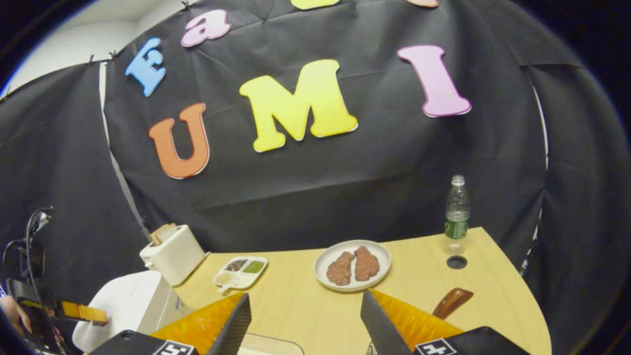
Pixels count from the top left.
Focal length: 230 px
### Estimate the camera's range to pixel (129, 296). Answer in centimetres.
27.1 cm

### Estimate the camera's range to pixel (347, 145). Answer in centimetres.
69.0 cm

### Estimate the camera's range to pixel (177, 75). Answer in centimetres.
71.5 cm

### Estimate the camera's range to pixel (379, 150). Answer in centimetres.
67.3 cm

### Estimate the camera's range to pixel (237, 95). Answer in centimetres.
72.0 cm

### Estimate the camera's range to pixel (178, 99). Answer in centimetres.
73.8 cm

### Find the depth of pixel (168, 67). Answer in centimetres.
70.7 cm

